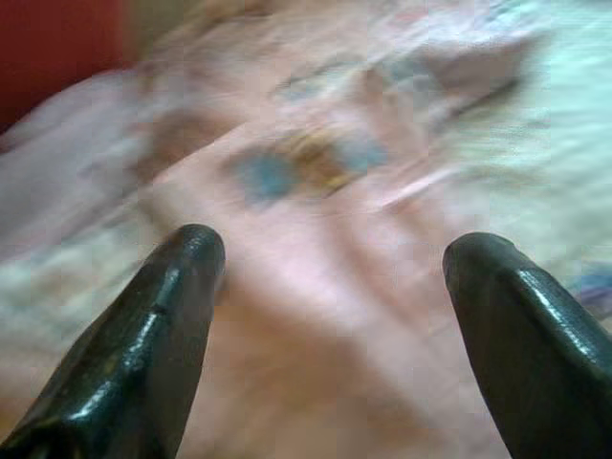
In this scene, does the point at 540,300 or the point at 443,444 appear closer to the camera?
the point at 540,300

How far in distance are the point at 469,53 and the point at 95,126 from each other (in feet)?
1.501

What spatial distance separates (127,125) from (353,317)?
296 millimetres

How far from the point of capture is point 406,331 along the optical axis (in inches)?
9.99

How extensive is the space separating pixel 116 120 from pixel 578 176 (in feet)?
1.684

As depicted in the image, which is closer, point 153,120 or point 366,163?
point 366,163

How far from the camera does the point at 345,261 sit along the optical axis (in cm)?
28.8

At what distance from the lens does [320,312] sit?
26.4cm

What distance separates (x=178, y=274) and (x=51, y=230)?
227mm

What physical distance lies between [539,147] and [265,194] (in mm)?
379

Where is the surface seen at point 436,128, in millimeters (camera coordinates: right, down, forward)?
(137, -103, 401)

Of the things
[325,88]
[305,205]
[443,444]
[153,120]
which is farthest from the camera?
[325,88]

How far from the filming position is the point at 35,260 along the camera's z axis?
232mm

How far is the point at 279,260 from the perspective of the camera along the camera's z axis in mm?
281

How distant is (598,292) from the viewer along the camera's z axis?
307mm

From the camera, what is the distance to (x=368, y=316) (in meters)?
0.258

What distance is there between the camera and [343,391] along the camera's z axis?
9.72 inches

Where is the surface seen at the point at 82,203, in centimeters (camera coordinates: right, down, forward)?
(-17.6, -1.9, 30.6)

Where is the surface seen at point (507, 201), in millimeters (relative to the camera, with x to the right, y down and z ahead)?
(214, -28, 405)

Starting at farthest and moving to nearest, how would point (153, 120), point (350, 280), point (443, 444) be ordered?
point (153, 120) > point (350, 280) > point (443, 444)

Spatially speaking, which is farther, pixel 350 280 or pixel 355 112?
pixel 355 112

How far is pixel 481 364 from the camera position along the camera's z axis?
3.27 inches

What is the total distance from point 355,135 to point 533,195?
20.8 centimetres
